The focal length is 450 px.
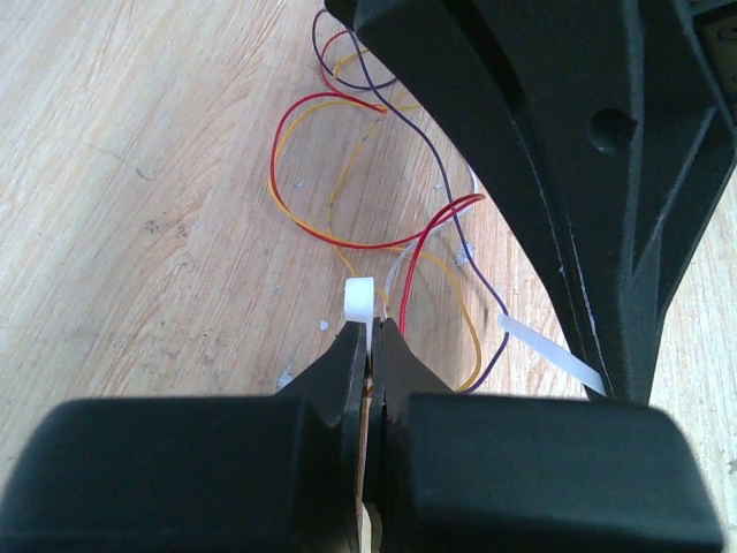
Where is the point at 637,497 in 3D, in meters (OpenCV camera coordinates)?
(0.018, 0.014, 0.029)

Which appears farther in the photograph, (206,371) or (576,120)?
(206,371)

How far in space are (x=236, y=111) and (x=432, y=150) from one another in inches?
5.36

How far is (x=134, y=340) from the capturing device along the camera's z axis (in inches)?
9.33

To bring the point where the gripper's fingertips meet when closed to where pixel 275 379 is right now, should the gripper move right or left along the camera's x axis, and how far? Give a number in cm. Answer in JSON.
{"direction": "left", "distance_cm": 4.0}

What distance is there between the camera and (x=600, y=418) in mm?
33

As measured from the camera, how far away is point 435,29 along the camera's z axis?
8.5 centimetres

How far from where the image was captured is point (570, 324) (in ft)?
0.382

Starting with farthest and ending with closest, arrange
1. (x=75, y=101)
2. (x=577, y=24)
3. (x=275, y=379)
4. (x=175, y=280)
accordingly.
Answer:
(x=75, y=101)
(x=175, y=280)
(x=275, y=379)
(x=577, y=24)

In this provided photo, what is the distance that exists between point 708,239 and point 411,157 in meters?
0.169

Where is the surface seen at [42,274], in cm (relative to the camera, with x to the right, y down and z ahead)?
(-18.9, -0.2, 25.8)

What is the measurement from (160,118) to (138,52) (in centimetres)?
7.6

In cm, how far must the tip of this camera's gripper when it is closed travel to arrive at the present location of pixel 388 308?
8.7

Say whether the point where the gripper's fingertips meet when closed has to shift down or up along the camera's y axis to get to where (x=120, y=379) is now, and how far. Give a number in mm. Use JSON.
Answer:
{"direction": "down", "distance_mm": 34}

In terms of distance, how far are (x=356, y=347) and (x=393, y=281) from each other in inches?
5.23

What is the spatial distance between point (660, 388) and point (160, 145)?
1.047 feet

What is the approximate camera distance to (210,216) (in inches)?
10.57

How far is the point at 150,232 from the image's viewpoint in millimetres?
266

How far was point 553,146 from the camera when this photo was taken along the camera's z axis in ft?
0.306

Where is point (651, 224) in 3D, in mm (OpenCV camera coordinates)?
(70, -13, 111)

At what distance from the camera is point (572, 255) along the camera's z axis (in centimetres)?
10.6

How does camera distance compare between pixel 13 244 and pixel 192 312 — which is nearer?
pixel 192 312

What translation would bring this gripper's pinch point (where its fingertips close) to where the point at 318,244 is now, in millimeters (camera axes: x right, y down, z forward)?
(-22, -37, 105)

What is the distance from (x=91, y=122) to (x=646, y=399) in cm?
35.6

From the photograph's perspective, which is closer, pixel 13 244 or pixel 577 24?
pixel 577 24

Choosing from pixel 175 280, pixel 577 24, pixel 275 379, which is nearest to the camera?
pixel 577 24

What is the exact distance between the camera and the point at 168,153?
0.292 metres
